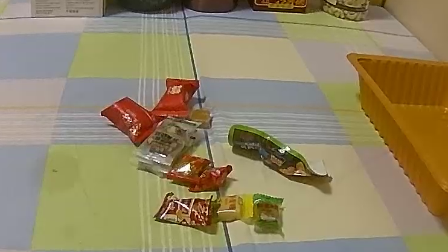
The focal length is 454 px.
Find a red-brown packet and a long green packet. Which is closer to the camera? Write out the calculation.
Red-brown packet: at (186, 210), depth ≈ 40.5 cm
Long green packet: at (279, 155), depth ≈ 46.0 cm
Comparison: 40.5 < 46.0
Answer: red-brown packet
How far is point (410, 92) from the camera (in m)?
0.61
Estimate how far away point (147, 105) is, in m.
0.54
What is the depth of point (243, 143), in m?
0.47
